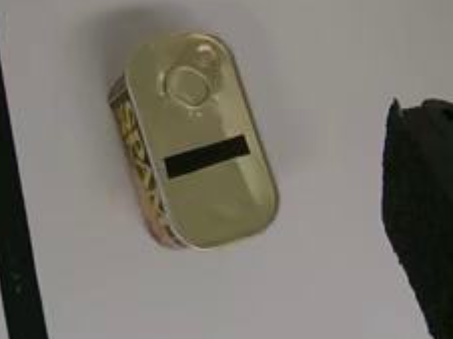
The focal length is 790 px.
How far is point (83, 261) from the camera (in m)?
0.385
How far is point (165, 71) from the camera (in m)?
0.372
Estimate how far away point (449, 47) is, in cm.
47.7
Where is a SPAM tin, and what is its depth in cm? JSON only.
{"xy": [195, 155], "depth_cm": 36.6}
